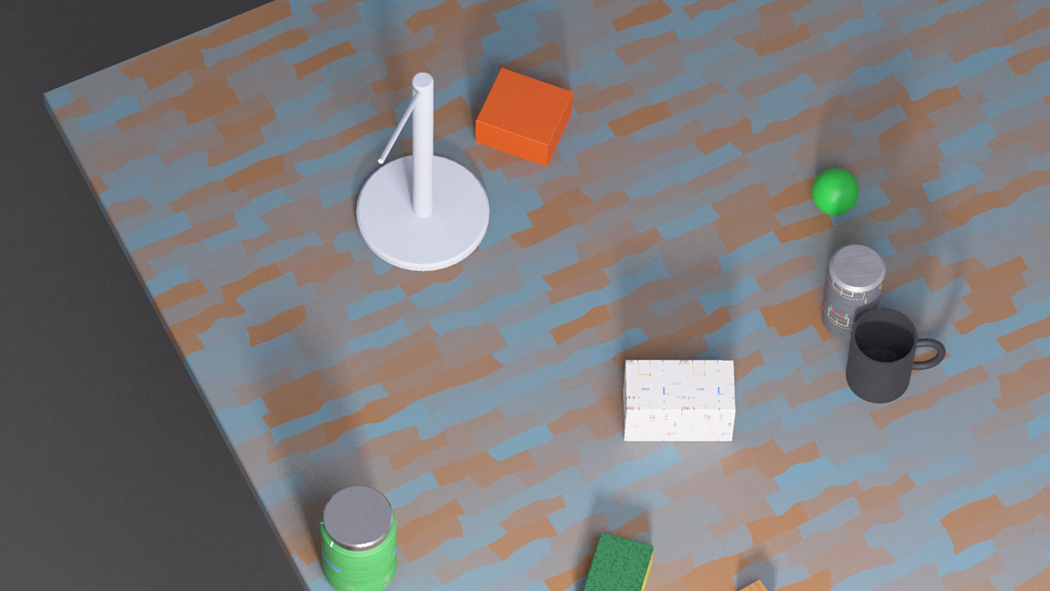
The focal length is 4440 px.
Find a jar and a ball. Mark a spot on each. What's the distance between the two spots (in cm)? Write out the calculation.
Jar: at (358, 540), depth: about 497.0 cm
Ball: at (835, 191), depth: about 530.3 cm
Offset in the image plane: about 68.4 cm
Depth offset = 530.3 - 497.0 = 33.3 cm
Distance = sqrt(offset in the image plane^2 + depth offset^2) = sqrt(68.4^2 + 33.3^2) = 76.1 cm
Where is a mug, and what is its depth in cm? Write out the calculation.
Position in the image: (886, 355)
Edges: (857, 395), (912, 323)
Span in pixels = sqrt((912 - 857)^2 + (395 - 323)^2) = 91 px
Actual span: about 10.9 cm
Distance from the camera = focal length * actual span / span in pixels = 4440 * 10.9 / 91 = 531.8 cm
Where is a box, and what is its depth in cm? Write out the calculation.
Position in the image: (679, 400)
Edges: (623, 400), (734, 400)
Span in pixels = 734 - 623 = 111 px
Actual span: about 12.8 cm
Distance from the camera = focal length * actual span / span in pixels = 4440 * 12.8 / 111 = 512.0 cm
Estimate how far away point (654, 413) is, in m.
5.128
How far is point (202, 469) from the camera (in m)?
6.183
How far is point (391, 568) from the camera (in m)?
5.056
